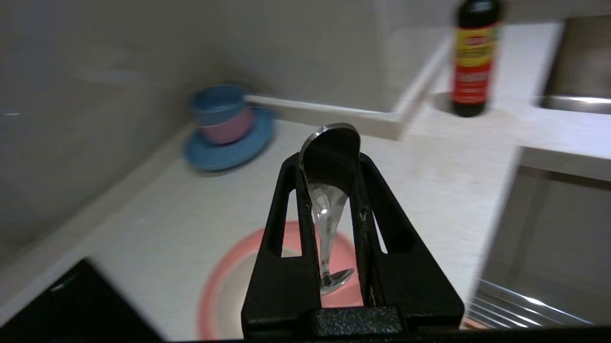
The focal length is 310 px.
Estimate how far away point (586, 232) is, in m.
0.514
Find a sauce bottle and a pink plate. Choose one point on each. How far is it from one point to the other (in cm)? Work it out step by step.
Sauce bottle: pixel (472, 57), depth ≈ 45.3 cm
Pink plate: pixel (229, 277), depth ≈ 40.0 cm
Offset across the image ≈ 46.0 cm
Depth offset = 45.3 - 40.0 = 5.3 cm
Distance = sqrt(offset across the image^2 + depth offset^2) = sqrt(46.0^2 + 5.3^2) = 46.3 cm
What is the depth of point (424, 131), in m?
0.532
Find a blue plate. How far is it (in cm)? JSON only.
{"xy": [229, 147], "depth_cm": 64.2}
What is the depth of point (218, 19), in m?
0.597
